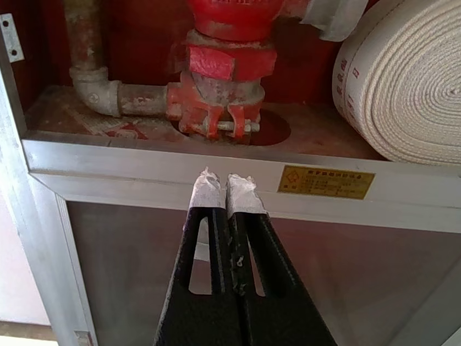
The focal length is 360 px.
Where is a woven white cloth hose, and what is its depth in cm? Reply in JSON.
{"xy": [440, 65], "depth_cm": 33.8}
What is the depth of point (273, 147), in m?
0.398
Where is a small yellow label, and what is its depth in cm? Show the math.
Location: (305, 180)
Endpoints: (281, 178), (369, 186)
Apparent span = sqrt((369 - 281)^2 + (186 - 178)^2) = 88 px
Real span: about 9.4 cm
Depth = focal length * real span / apparent span = 360 * 9.4 / 88 = 38.5 cm
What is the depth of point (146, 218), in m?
0.429
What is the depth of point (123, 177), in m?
0.391
